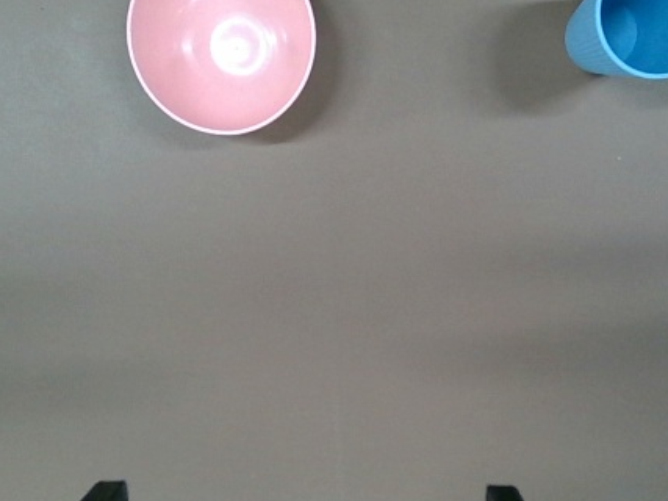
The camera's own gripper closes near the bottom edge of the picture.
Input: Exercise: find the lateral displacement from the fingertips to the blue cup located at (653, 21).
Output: From here, 9.3 inches to the right.
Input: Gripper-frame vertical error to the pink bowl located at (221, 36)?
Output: Jog 8.3 inches up.
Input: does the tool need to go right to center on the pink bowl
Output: Nope
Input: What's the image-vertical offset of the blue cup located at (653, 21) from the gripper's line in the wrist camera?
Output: 8.5 inches up in the tool frame.
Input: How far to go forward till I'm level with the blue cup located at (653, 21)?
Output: The blue cup located at (653, 21) is 11.9 inches ahead.
